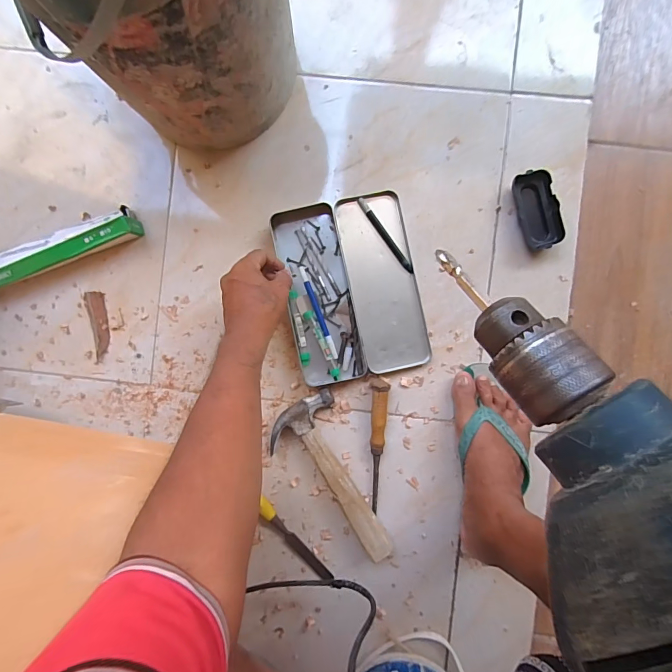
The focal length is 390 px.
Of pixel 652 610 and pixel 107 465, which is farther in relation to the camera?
pixel 107 465

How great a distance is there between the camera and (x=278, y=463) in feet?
1.946

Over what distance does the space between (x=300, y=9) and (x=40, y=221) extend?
20.41 inches

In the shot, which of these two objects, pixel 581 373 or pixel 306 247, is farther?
pixel 306 247

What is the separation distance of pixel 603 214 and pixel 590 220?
0.024 m

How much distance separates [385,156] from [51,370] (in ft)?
2.009

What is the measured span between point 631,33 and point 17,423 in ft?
3.522

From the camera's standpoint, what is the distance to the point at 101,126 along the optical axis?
601 millimetres

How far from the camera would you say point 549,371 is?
5.27 inches

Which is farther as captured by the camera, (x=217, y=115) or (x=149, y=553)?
(x=217, y=115)

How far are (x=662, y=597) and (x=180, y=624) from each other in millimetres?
245

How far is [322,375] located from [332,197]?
0.270m

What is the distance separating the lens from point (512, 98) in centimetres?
58.6

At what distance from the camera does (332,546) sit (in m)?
0.590

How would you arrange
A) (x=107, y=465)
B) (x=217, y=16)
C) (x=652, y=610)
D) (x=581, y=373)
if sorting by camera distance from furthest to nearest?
(x=107, y=465)
(x=217, y=16)
(x=581, y=373)
(x=652, y=610)

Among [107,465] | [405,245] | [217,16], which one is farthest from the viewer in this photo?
[405,245]

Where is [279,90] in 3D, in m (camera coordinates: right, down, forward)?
(-0.080, -0.348, 0.550)

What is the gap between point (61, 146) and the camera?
1.961 feet

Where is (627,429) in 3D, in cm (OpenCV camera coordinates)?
(8.7, 2.8, 11.5)

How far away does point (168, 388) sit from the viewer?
0.597 meters

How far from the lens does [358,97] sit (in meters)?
0.585

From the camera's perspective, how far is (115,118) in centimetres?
60.1

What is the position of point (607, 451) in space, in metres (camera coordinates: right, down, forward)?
(0.082, 0.035, 0.116)
